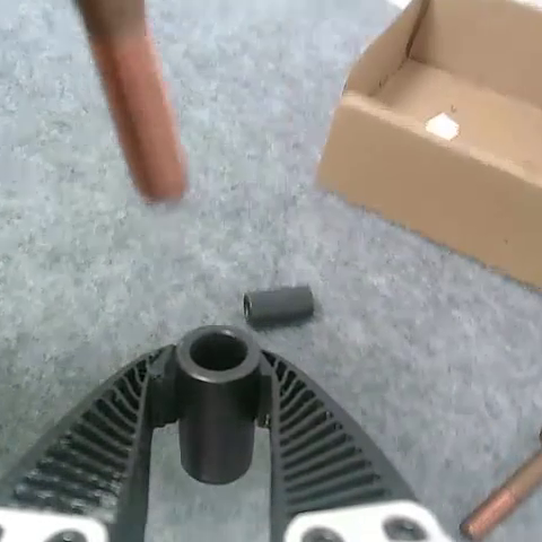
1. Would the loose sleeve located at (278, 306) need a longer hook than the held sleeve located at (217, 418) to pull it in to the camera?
yes
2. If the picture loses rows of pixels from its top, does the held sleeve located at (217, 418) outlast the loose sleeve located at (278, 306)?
yes
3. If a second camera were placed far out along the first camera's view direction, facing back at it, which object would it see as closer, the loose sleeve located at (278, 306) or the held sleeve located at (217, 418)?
the loose sleeve
